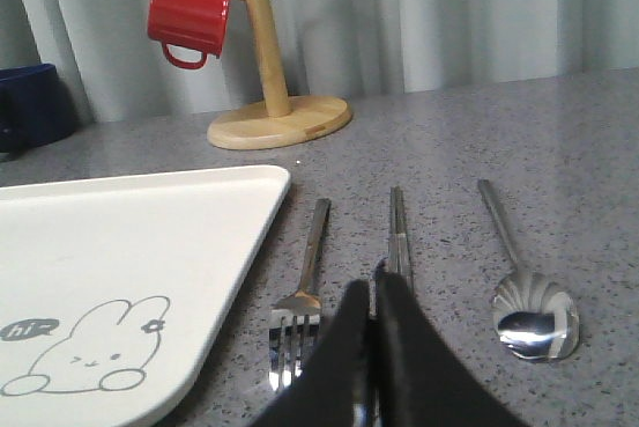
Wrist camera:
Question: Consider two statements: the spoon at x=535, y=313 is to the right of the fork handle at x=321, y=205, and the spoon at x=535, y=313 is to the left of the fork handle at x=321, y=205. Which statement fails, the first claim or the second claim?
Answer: The second claim.

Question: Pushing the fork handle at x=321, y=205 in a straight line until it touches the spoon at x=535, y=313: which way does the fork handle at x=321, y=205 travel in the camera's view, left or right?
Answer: Right.

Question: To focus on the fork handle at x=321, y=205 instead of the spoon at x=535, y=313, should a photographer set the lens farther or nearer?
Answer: Farther.

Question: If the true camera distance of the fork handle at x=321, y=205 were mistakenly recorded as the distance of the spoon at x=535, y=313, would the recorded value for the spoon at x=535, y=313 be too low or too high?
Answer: Too high.

